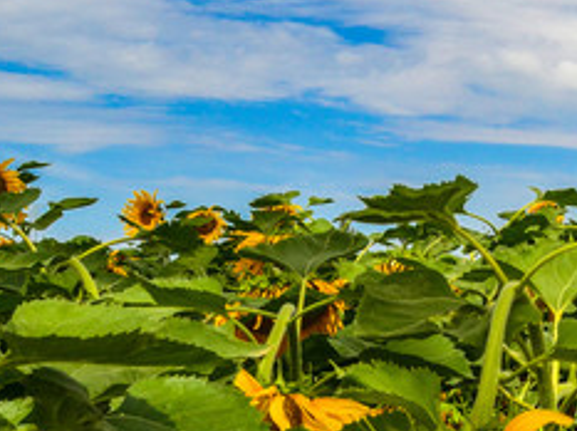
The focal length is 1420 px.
(1) What's the z-distance of the thick green stem at x=494, y=355 from the camera in m? Tell me briefly.
Solution: Close to 1.32 m.
